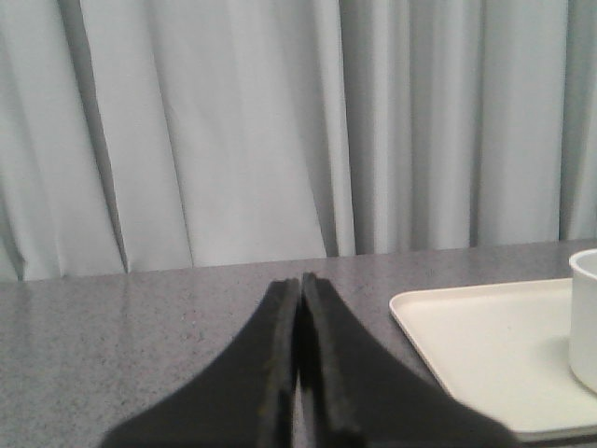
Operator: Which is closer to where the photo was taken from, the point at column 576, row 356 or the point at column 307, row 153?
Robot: The point at column 576, row 356 is closer to the camera.
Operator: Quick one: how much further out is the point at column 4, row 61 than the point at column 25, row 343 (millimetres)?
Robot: Just about 133 mm.
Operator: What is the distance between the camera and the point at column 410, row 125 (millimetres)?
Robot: It's 684 mm away.
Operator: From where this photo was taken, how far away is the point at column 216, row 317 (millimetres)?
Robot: It's roughly 482 mm from the lens.
